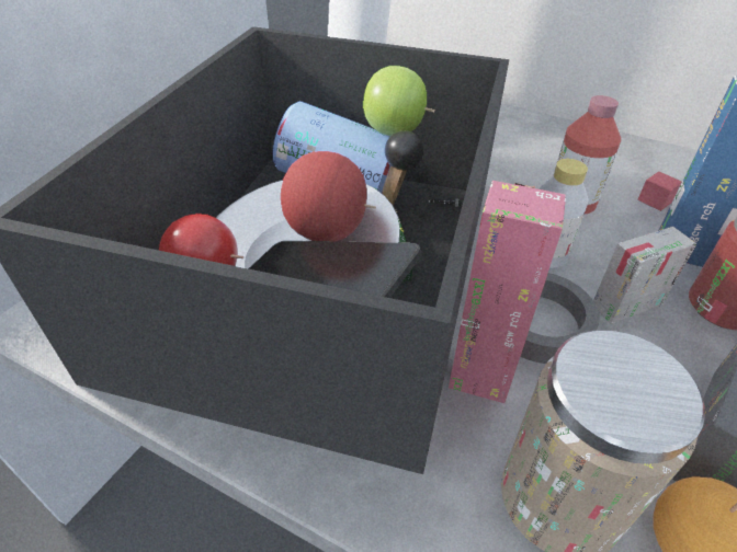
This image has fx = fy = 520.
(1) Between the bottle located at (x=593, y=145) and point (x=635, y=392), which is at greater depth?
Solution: bottle located at (x=593, y=145)
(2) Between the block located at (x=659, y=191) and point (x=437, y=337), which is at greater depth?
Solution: block located at (x=659, y=191)
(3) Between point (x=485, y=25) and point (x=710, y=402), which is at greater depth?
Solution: point (x=485, y=25)
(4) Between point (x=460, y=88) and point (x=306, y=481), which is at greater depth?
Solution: point (x=460, y=88)
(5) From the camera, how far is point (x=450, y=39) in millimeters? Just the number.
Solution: 854
